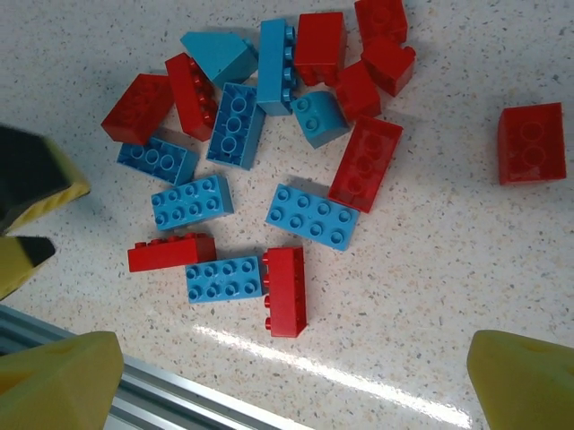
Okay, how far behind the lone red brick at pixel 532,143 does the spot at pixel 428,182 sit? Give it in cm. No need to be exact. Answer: 4 cm
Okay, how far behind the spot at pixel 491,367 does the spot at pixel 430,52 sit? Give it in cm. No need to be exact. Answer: 18 cm
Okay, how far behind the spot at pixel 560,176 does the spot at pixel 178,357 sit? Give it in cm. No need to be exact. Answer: 9 cm
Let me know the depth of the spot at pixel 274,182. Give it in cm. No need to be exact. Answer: 29 cm
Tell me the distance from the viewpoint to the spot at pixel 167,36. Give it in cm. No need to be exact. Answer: 32 cm
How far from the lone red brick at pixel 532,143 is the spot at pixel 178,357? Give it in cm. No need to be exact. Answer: 31 cm
